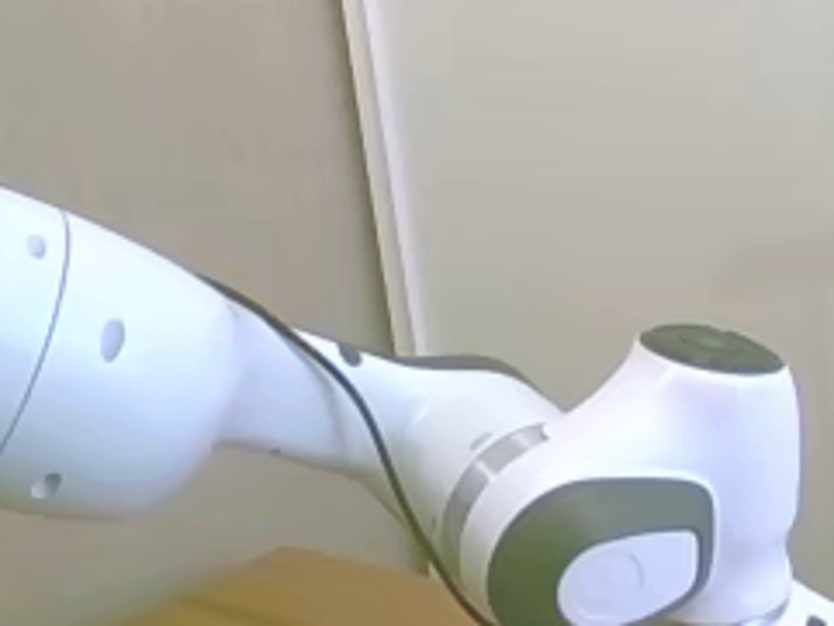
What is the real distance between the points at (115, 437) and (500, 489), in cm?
18.8
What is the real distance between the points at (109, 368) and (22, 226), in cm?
5.6
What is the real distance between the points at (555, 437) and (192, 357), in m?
0.189
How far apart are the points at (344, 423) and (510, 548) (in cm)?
11.4
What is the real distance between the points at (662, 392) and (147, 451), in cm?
23.8
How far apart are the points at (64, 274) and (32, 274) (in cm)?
1.9
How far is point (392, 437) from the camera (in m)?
0.664
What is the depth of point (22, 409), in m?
0.458
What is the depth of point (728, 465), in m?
0.613
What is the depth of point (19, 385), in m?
0.445
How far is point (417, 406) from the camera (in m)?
0.664
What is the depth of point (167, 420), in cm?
47.2
